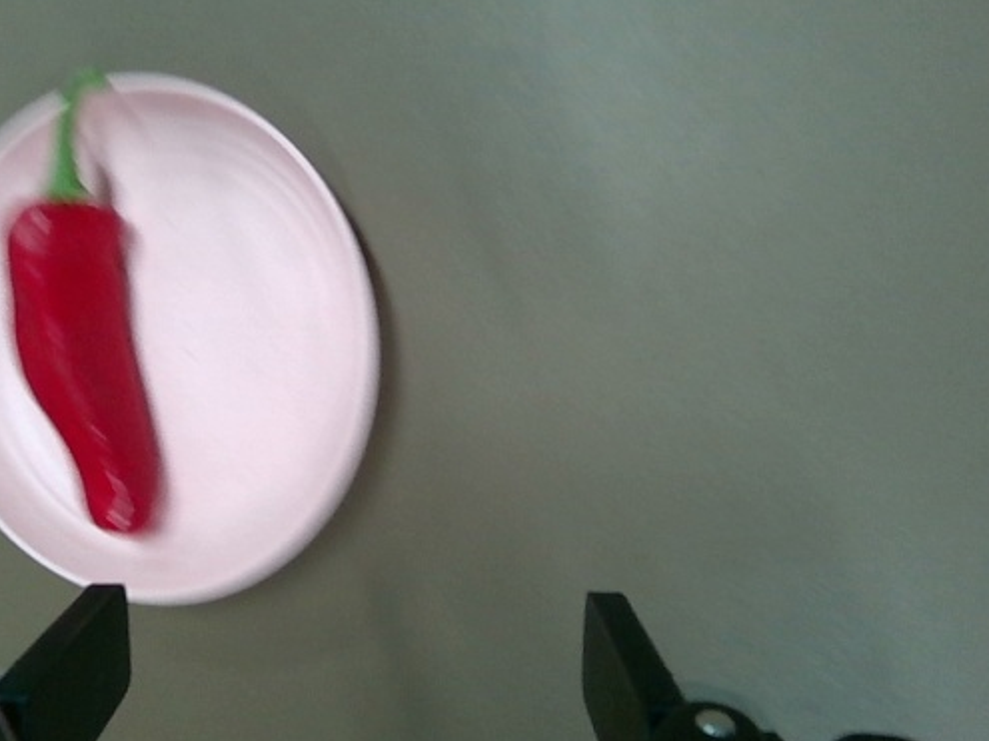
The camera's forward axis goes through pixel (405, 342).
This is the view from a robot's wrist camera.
Input: What translation vector, in centimeters, points from the camera to the chili? Axes: x forward, y left, z up.
Output: 29.0, 12.1, -0.8
